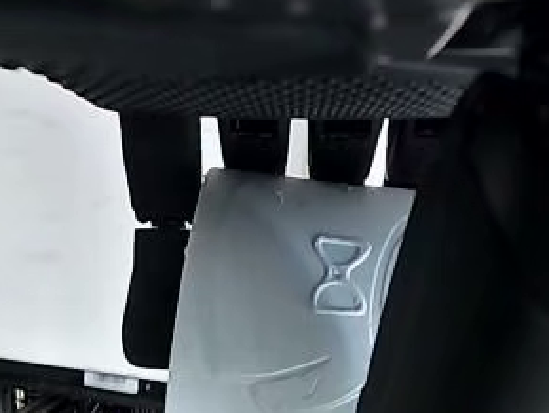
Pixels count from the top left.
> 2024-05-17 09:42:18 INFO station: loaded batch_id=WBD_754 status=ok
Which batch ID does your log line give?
WBD_754
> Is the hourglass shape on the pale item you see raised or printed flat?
The hourglass shape looks raised from the surface.
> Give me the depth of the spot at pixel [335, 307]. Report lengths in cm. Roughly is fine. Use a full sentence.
By my estimate, the spot at pixel [335, 307] is 10 centimetres from the camera.
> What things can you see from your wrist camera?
Black gripper fingers, a pale grey embossed item, a white surface
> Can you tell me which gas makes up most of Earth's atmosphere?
Nitrogen
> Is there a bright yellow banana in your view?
No, there is no banana in view.
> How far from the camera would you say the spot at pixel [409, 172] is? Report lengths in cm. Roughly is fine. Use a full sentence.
Seen from the camera, the spot at pixel [409, 172] lies at a depth of 12 centimetres.
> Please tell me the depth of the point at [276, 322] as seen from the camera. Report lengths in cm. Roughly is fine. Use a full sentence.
From the viewpoint of this photo, the point at [276, 322] is 10 centimetres away.
